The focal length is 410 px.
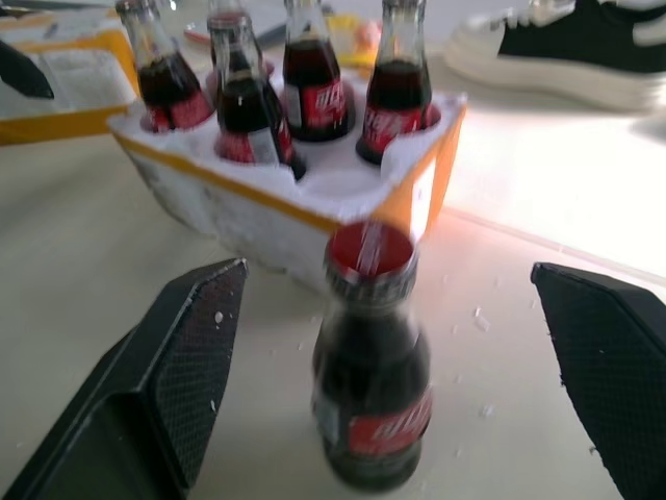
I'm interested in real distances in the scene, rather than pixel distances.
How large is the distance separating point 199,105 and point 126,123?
0.203ft

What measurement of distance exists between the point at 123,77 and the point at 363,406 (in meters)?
0.50

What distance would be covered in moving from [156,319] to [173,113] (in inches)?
11.82

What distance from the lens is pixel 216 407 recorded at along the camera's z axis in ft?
0.26

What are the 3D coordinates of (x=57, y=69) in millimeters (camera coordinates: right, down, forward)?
(-313, -209, 467)

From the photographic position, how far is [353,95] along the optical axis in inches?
13.85

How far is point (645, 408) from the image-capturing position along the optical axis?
0.06 meters

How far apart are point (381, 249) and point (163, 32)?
0.920ft

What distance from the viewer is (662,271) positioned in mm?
323

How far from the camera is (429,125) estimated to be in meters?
0.32

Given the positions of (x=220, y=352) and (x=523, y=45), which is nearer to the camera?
(x=220, y=352)

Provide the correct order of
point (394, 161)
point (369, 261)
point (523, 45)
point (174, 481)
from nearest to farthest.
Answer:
1. point (174, 481)
2. point (369, 261)
3. point (394, 161)
4. point (523, 45)

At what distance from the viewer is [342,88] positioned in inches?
13.35

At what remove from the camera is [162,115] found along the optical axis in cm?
32.5

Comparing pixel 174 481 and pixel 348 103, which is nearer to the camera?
pixel 174 481

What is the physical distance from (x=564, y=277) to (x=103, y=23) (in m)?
0.61

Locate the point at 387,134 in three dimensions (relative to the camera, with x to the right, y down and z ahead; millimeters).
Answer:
(44, -85, 303)

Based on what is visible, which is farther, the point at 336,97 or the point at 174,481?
the point at 336,97

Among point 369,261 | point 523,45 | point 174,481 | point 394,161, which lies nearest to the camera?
point 174,481

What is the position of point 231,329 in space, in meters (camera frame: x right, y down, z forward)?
(-0.021, 0.017, 0.090)

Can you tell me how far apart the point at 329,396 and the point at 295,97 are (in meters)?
0.24

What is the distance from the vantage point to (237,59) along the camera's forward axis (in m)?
0.27

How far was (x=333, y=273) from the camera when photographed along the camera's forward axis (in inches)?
5.13
